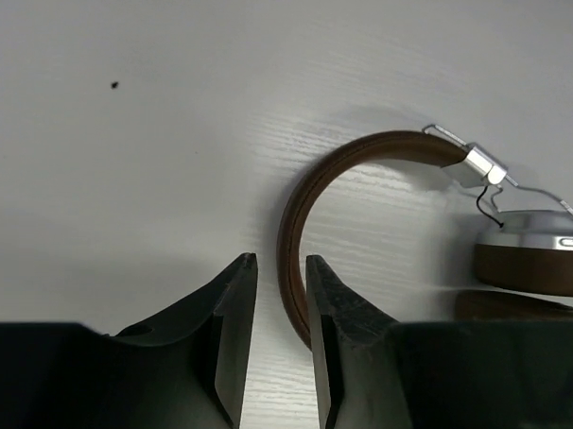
**Tell me the distance between the camera and the surface at x=370, y=318. Round it. Say it as you would aloud.**
eight centimetres

**Tell me the distance between the camera and the surface at x=281, y=372. Round it. Say it as you would aloud.**
twenty-three centimetres

**Tell me the distance between the camera and the surface at x=429, y=212. Round it. Say it as you would aloud.**
twenty-four centimetres

**Tell me the distance between the camera and the surface at x=120, y=124. Round it. Say it as you would aloud.**
twenty-one centimetres

**Tell me the distance between the camera and the surface at x=411, y=290. Round it. Say it as you would aloud.**
twenty-four centimetres

**Tell me the distance between the camera and the surface at x=69, y=66. Round it. Say it as you would aloud.**
twenty centimetres

**I want to know how far the surface at x=210, y=395 is from the camera. Round it. Say it as you would aloud.**
seven centimetres

